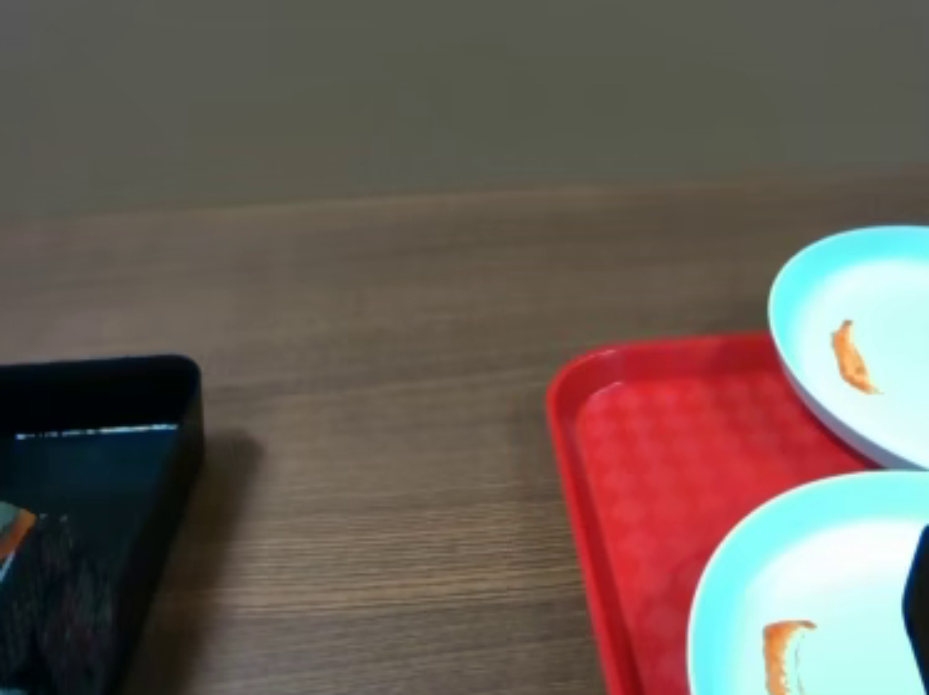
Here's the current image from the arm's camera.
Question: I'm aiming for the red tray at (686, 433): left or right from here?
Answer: It's right for the red tray at (686, 433).

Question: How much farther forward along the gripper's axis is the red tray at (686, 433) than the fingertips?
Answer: 23.0cm from the fingertips.

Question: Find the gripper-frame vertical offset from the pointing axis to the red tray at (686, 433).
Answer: Move the gripper 14.8cm down.

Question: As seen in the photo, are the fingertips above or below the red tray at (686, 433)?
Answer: The fingertips appear below the red tray at (686, 433) in the photo.

